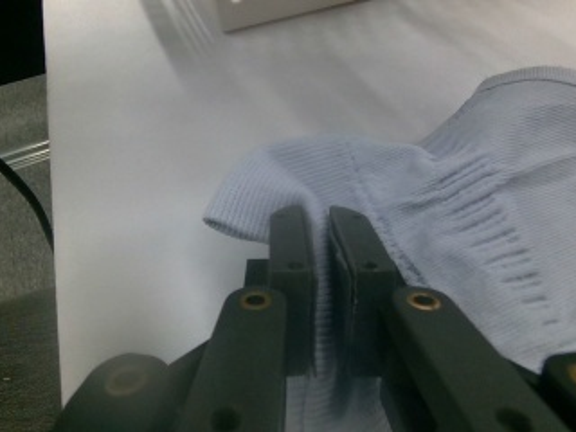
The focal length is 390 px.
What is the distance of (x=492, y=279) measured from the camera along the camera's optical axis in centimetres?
12.1

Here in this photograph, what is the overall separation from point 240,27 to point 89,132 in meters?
0.114

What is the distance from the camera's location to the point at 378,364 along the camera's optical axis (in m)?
0.078

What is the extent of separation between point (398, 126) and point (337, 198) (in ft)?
0.232

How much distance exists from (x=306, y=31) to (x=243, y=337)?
0.228 metres

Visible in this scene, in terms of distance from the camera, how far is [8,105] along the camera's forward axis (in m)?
1.364

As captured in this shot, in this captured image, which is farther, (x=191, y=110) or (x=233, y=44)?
(x=233, y=44)

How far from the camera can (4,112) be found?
1.338m

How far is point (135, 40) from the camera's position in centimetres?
25.0

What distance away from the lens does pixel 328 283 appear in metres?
0.093

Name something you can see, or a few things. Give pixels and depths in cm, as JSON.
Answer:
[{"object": "ribbed hem", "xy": [260, 191], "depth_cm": 12.3}]

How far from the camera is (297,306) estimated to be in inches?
3.03

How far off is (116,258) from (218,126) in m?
0.082

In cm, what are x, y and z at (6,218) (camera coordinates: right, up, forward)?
(-78.1, -0.8, 106.0)

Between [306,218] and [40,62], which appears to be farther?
[40,62]

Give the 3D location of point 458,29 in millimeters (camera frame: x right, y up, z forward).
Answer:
(103, 113, 237)

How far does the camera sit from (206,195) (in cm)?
17.0

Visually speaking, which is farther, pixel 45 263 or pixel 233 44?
pixel 45 263
